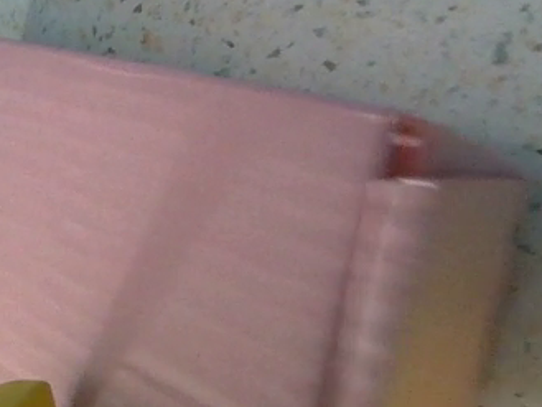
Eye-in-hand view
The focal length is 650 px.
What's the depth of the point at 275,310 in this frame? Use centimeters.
Approx. 7.7 cm
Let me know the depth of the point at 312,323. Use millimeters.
Approx. 74 mm
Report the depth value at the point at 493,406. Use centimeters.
Approx. 11.7 cm
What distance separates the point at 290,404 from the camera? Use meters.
Approx. 0.075 m
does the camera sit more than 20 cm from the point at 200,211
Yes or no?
No
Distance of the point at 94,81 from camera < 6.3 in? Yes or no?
Yes
